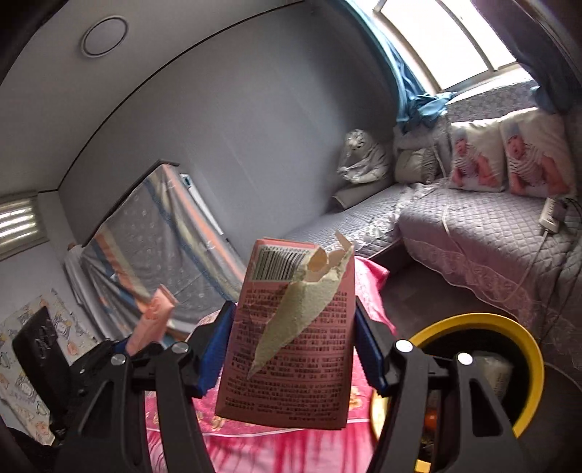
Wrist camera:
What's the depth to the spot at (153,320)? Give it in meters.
0.17 m
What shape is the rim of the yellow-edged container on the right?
Round
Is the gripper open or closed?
Open
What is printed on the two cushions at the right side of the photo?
They have pictures of a baby or small child printed on them.
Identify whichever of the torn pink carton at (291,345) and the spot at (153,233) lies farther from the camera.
The spot at (153,233)
